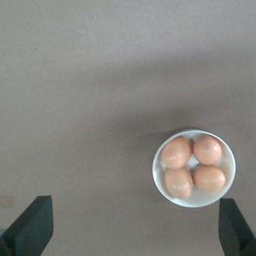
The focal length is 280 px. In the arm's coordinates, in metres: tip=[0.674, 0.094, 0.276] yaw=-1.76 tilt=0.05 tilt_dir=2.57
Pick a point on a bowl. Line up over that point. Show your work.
Bowl: at (196, 201)
Spot straight below the gripper: (152, 110)
Gap right in the picture ~ 0.065 m
Gap up in the picture ~ -0.133 m
Picture right, in the arm's axes = (cos(yaw), sin(yaw)) = (cos(-1.76), sin(-1.76)) = (-0.188, -0.982)
Picture up, in the arm's axes = (-sin(yaw), cos(yaw)) = (0.982, -0.188)
Move = gap right * picture right + gap up * picture up = 0.065 * (-0.188, -0.982) + (-0.133) * (0.982, -0.188) = (-0.143, -0.039) m
New position = tip + move = (0.674, 0.094) + (-0.143, -0.039) = (0.531, 0.055) m
Length of the move = sqrt((-0.143)**2 + (-0.039)**2) = 0.148 m
Lined up before moving (within 0.02 m)? 0.148 >= 0.02, so no
